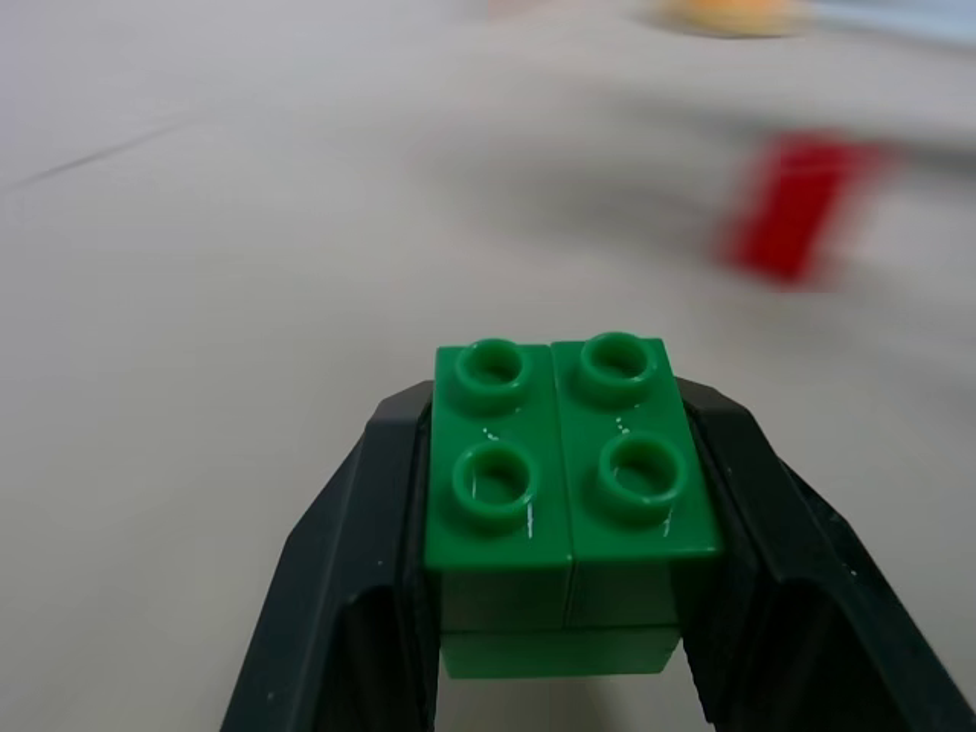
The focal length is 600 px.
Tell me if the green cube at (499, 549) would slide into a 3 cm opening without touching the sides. Yep.
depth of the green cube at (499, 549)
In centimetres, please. 6.3 cm.
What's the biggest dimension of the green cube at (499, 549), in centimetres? 3.6 cm.
